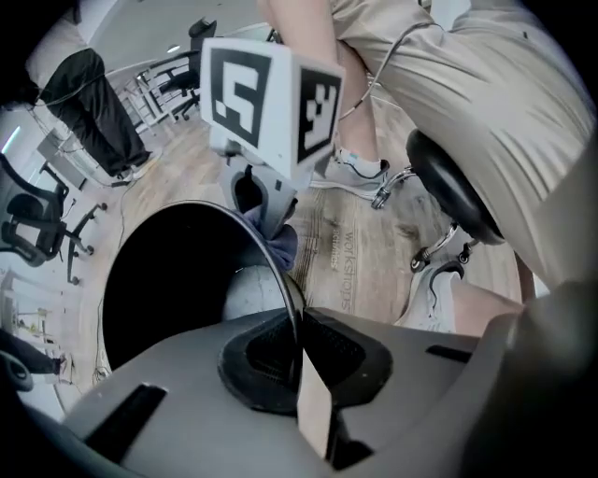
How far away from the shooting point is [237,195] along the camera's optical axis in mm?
157

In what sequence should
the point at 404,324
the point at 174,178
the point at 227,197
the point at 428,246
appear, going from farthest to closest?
1. the point at 174,178
2. the point at 428,246
3. the point at 404,324
4. the point at 227,197

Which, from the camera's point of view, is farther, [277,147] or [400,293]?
[400,293]

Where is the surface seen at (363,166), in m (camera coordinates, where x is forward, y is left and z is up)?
(0.331, -0.165, 0.189)

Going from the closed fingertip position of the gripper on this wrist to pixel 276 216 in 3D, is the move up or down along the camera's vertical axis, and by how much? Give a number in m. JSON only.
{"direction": "up", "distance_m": 0.077}

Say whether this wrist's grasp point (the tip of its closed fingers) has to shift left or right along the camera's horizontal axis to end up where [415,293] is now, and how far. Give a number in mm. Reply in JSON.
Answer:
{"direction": "right", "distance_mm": 254}

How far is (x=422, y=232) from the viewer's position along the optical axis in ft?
1.176

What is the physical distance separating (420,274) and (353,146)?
366 millimetres

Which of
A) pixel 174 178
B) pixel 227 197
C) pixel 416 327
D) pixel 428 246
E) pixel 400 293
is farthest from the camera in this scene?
pixel 174 178

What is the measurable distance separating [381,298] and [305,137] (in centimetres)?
35.5

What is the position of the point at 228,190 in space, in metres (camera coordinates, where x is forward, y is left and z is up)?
(0.153, 0.086, 0.057)

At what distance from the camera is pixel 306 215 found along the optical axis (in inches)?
15.51

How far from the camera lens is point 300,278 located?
323 mm

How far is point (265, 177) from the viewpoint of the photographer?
125mm

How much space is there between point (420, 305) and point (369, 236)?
0.678 feet

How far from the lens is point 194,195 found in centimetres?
45.3

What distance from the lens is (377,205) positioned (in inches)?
15.02

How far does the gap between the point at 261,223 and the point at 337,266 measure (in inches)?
9.18

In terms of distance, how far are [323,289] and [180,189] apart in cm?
67.5

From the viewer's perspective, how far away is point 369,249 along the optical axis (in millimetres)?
345

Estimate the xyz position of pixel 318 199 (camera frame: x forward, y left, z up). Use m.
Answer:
(0.415, -0.053, 0.118)

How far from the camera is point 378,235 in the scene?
36.0 cm

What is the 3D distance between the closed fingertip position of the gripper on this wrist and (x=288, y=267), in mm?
88

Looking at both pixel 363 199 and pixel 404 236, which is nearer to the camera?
pixel 404 236

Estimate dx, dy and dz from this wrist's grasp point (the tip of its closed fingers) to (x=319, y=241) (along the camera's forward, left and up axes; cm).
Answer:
(25.0, -4.0, 4.6)

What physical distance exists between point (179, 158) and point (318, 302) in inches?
39.29
